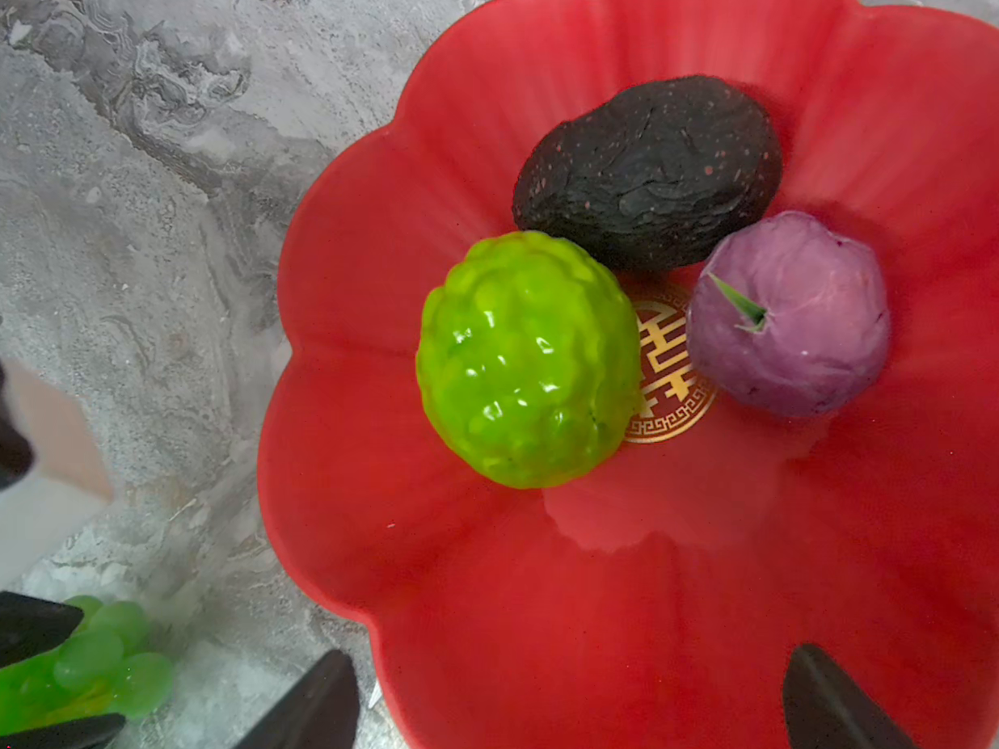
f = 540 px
Input: After a horizontal flip of this photo, the small purple fruit @ (788, 309) would be on which side of the gripper: right or left?
Output: Left
Input: If the image centre were the origin and the x-axis pointed right, would the gold emblem @ (675, 389)'s x value be negative or positive?
Output: Positive
Input: Hit the gold emblem @ (675, 389) sideways toward the farthest side edge of the frame. Which way is that, left or right?
Output: Left
